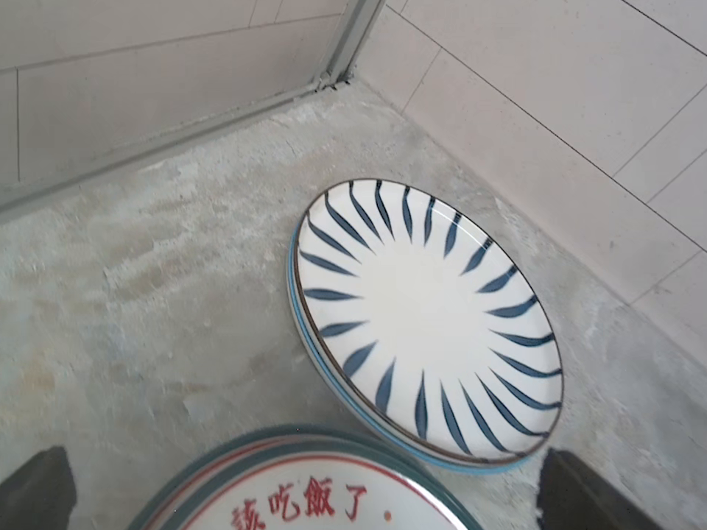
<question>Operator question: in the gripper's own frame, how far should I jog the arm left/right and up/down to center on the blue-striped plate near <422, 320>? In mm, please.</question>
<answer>Right by 84 mm and down by 133 mm</answer>
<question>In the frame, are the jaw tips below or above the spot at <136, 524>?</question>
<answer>Above</answer>
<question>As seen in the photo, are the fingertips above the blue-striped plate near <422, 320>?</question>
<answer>No</answer>
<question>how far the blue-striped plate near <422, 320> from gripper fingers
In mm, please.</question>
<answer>Approximately 254 mm</answer>
